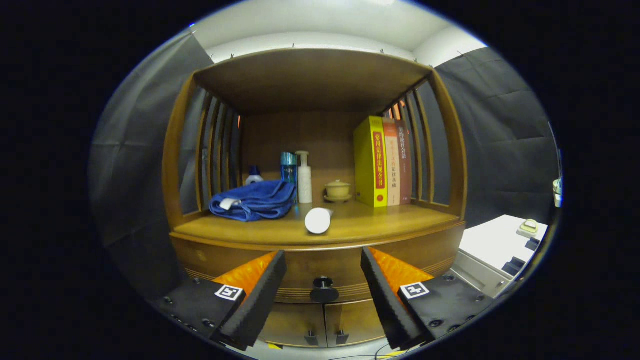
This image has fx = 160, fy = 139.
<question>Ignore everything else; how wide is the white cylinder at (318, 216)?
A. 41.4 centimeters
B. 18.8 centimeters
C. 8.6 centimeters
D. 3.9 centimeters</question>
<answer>D</answer>
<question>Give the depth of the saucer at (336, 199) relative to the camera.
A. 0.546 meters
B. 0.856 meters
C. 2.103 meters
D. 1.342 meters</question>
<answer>A</answer>
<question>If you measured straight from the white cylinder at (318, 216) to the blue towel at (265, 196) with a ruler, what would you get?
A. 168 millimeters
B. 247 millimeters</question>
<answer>A</answer>
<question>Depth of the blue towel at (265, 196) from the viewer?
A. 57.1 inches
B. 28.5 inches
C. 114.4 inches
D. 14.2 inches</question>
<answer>D</answer>
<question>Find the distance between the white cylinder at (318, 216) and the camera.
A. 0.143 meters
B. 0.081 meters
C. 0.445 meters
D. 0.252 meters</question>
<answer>D</answer>
